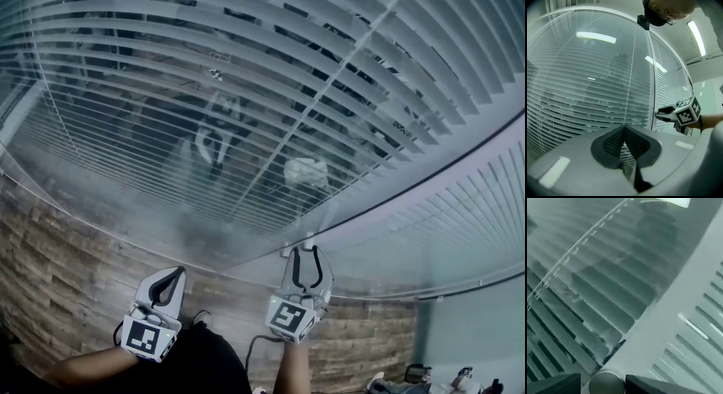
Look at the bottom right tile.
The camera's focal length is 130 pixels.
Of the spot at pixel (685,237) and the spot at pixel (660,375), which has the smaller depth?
The spot at pixel (660,375)
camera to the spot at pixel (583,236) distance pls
Approximately 0.210 m
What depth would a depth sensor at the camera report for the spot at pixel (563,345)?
Approximately 0.145 m
